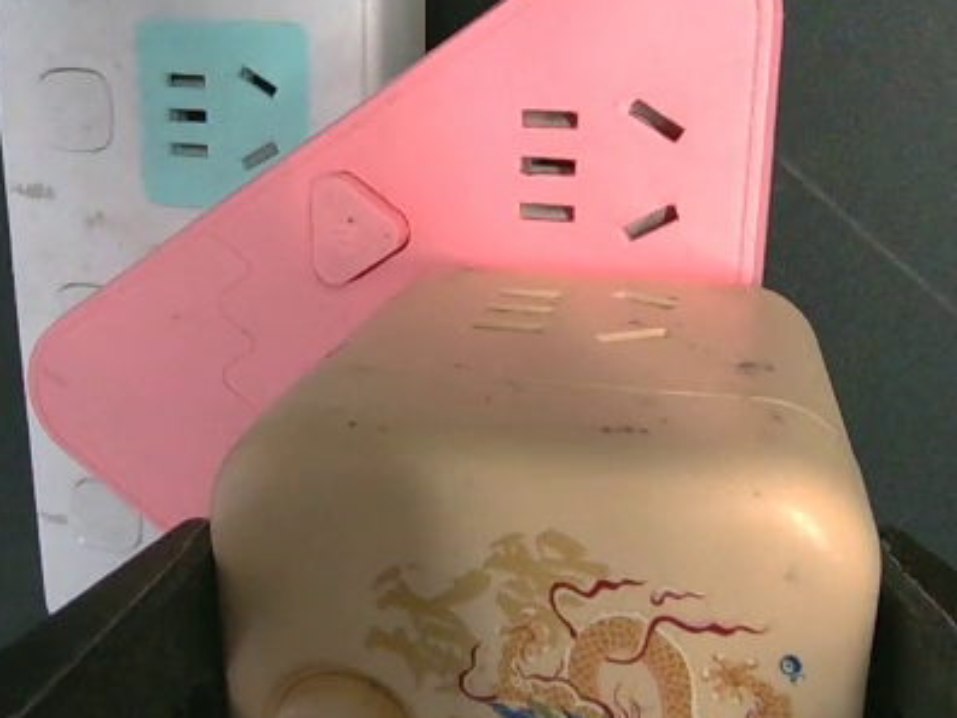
Give the fingertip-relative position of the pink adapter near x=557, y=122, gripper frame. Measure in millimeters. Tell me briefly.
Answer:
Approximately 2 mm right, 31 mm up and 51 mm forward.
How should the TCP move, along its own three axes, to reach the socket near x=25, y=1 (millimeters)? Answer in a sentence.
Answer:
The fingertips need to go 95 mm left, 38 mm up and 101 mm forward.
How far above or below the gripper's pointing line is the cream cube near x=544, y=508 in the wrist camera image (millimeters)? Answer in a sentence.
Answer:
Move 20 mm up.
